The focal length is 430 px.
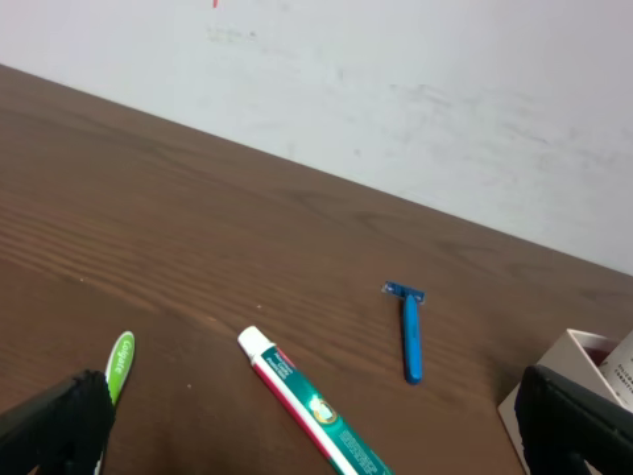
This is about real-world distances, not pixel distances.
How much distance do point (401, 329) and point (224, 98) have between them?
38.8cm

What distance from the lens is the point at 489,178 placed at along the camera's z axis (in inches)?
23.32

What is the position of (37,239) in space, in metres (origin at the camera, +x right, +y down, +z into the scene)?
(-0.224, 0.002, 0.335)

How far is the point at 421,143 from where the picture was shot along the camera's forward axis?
57.8 cm

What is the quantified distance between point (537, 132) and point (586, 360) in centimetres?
37.2

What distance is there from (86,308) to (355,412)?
0.201 m

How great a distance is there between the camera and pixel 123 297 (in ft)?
1.030

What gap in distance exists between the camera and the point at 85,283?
31.3 centimetres

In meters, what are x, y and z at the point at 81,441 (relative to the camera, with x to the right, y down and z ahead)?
(-0.050, 0.043, 0.088)

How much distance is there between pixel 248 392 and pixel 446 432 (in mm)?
143

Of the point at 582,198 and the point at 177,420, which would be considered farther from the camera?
the point at 582,198

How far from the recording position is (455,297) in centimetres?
45.2

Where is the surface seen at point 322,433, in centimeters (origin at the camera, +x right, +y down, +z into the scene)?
(0.3, 11.8, 25.7)

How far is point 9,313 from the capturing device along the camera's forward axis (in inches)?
10.72

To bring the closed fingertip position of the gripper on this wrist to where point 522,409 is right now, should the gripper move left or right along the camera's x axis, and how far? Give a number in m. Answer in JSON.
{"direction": "right", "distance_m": 0.045}

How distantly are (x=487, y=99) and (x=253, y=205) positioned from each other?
32.0 centimetres

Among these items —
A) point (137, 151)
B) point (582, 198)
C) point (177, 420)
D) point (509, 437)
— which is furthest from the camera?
point (582, 198)

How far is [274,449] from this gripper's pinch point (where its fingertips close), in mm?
185

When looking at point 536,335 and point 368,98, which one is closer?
point 536,335

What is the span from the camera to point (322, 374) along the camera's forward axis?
1.027ft

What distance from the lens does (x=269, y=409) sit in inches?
10.81

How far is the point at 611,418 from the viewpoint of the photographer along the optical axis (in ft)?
0.219

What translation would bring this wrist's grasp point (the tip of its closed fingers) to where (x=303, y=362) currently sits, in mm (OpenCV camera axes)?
(-6, 58, 222)

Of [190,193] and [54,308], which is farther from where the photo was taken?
[190,193]

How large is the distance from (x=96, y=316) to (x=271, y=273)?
0.493 feet

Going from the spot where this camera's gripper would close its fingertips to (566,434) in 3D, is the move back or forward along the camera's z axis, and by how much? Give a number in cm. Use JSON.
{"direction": "back", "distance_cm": 2.3}

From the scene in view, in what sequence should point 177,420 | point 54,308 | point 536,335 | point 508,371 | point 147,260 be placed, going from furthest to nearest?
point 536,335 > point 508,371 > point 147,260 > point 54,308 > point 177,420
